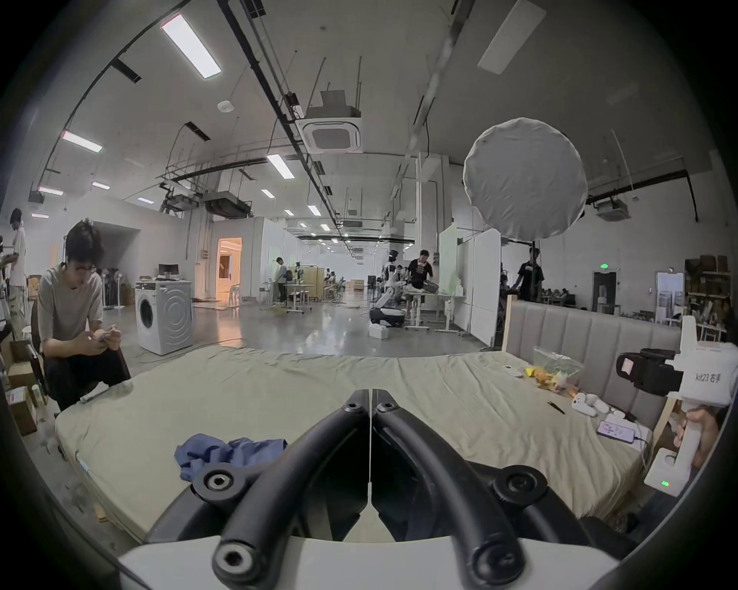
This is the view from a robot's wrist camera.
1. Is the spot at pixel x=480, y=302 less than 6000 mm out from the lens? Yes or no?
yes
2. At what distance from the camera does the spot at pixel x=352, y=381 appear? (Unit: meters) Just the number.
0.899
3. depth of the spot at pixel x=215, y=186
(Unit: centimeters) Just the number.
584.3
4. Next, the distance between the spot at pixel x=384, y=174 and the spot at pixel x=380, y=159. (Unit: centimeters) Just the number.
75.3
